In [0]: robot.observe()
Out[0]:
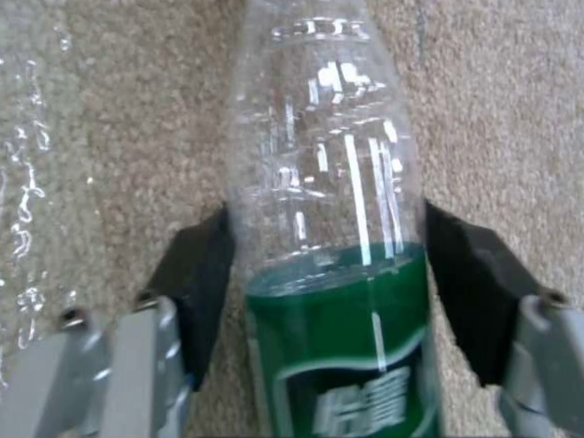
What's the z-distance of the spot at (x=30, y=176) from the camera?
~9.5 centimeters
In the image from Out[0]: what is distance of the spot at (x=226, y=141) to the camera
~11.9 centimeters
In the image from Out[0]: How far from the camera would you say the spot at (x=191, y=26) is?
~11.4 centimeters
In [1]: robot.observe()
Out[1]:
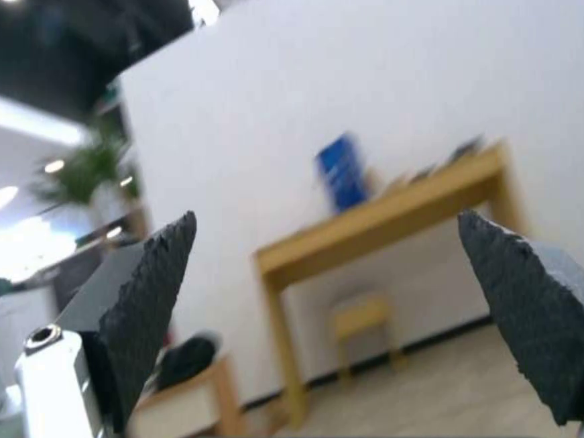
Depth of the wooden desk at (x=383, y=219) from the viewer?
~177.8 centimeters
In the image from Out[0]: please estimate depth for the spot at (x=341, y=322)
~8.6 centimeters
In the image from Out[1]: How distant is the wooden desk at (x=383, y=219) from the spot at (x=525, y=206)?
~95.3 centimeters
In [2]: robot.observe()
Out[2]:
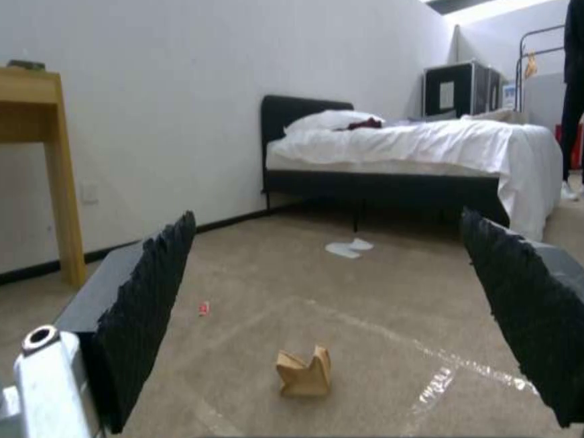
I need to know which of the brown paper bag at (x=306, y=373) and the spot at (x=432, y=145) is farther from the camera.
The spot at (x=432, y=145)
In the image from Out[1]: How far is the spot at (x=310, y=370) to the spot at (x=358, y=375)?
~32.9 centimeters
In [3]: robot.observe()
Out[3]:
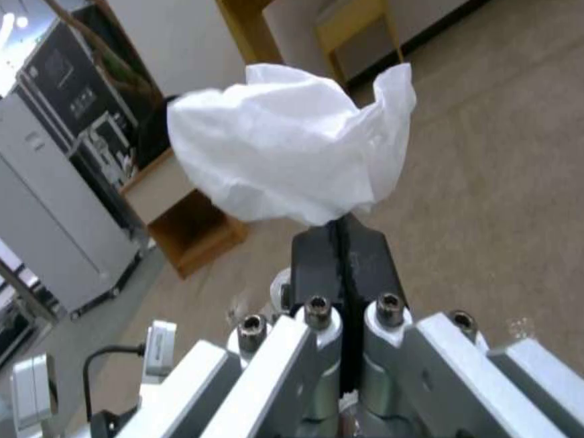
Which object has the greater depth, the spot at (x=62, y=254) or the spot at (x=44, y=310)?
The spot at (x=44, y=310)
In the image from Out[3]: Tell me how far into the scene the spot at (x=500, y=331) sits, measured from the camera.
~60.0 centimeters
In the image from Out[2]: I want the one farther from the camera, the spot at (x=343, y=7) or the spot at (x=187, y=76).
The spot at (x=343, y=7)
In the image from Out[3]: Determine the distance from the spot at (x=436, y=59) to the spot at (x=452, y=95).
~38.0 centimeters
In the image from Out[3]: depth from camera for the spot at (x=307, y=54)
~196.4 centimeters
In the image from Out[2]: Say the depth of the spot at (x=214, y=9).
~258.6 centimeters
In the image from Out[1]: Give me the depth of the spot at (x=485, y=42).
~202.9 centimeters
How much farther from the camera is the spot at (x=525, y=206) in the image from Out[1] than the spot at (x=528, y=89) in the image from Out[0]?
176.8 centimeters
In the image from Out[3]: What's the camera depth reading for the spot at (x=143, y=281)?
~206.5 centimeters
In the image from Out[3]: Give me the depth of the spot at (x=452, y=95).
~124.9 centimeters
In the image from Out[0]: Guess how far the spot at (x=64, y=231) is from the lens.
~9.8 centimeters
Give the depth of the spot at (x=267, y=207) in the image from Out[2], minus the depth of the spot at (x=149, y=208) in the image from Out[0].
295.5 centimeters
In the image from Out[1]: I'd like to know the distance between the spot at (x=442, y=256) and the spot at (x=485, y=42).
~105.6 centimeters
